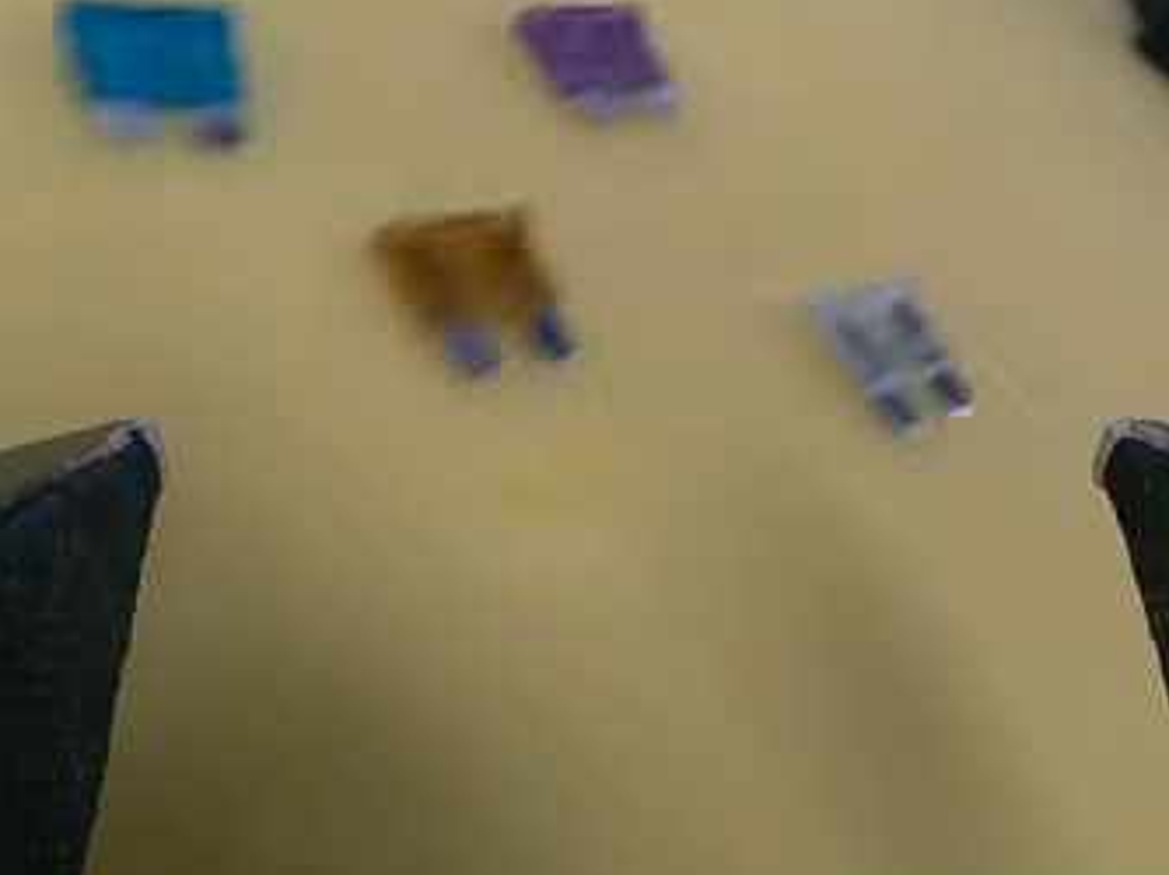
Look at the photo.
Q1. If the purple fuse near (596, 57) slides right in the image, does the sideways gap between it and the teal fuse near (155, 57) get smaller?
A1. no

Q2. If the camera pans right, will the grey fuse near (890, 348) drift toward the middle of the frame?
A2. yes

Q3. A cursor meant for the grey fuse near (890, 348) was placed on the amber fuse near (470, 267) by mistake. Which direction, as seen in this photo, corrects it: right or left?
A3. right

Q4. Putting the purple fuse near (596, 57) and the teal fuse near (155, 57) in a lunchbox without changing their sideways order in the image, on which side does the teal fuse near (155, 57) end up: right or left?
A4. left

